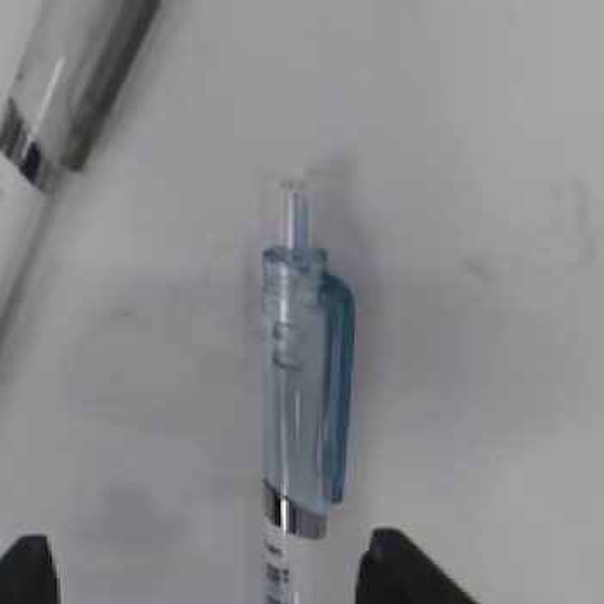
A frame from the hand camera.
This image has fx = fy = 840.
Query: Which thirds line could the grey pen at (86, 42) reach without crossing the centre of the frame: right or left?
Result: left
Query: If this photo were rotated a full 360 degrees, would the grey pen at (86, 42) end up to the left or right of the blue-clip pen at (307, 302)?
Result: left
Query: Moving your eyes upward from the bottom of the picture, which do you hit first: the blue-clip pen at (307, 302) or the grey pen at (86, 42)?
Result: the blue-clip pen
